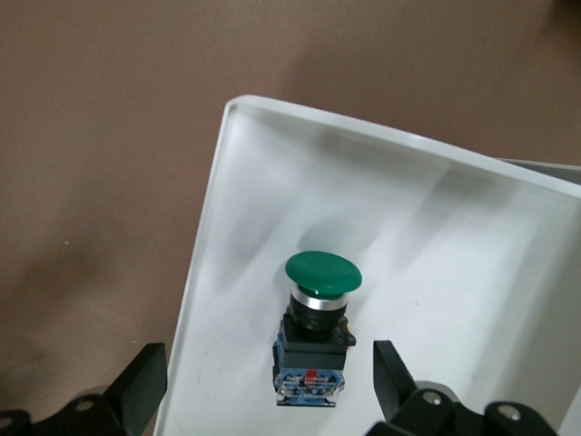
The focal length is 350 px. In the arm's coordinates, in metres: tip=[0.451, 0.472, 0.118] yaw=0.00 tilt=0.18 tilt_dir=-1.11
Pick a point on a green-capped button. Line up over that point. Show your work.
Green-capped button: at (318, 327)
Going straight down, the gripper lands at: (267, 304)
Offset right in the picture ≈ 0.025 m
Offset up in the picture ≈ 0.002 m
Picture right, in the arm's axes = (cos(yaw), sin(yaw)) = (cos(0.00), sin(0.00)) = (1.000, 0.000)
Picture up, in the arm's axes = (-sin(yaw), cos(yaw)) = (0.000, 1.000)
Move = offset right · picture right + offset up · picture up = 0.025 · (1.000, 0.000) + 0.002 · (0.000, 1.000) = (0.025, 0.002) m
Goal = tip + move = (0.451, 0.472) + (0.025, 0.002) = (0.476, 0.474) m
Length of the move = √(0.025² + 0.002²) = 0.025 m
Lined up before the move (within 0.02 m)? 0.025 ≥ 0.02, so no
